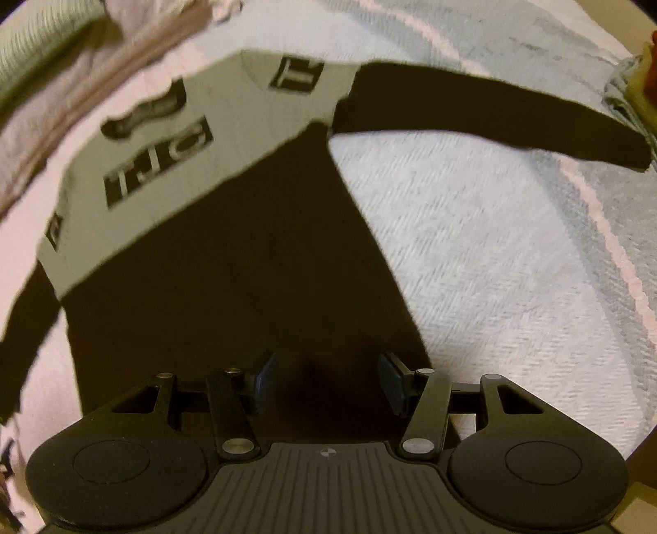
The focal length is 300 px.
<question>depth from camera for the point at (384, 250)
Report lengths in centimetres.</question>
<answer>about 24.1 cm</answer>
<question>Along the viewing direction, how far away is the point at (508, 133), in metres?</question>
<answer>about 0.237 m</answer>
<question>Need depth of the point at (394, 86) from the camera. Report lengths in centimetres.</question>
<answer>about 26.4 cm</answer>
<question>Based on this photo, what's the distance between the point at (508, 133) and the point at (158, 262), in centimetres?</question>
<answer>about 37.6 cm</answer>
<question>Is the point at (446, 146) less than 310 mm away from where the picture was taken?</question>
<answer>yes</answer>
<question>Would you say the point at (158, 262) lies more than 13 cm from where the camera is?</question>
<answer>yes</answer>
